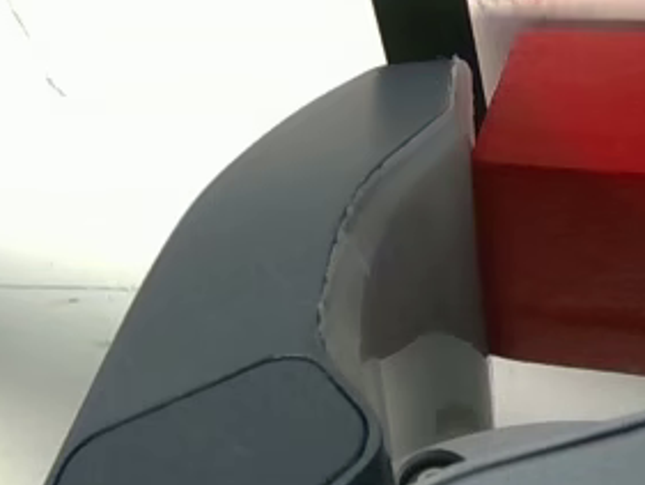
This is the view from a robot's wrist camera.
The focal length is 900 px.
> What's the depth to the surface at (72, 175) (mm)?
221mm
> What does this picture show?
It shows a close-up of a dark grey gripper finger beside a red block on a pale surface.
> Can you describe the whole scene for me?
A curved, dark grey gripper finger with a lighter grey inner pad fills much of the view. A red block with flat faces sits on the right, right by the pad, and a black strip shows behind the fingertip. The background is a bright, whitish surface with a few faint marks.
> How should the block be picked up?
Grip it gently by opposite sides.
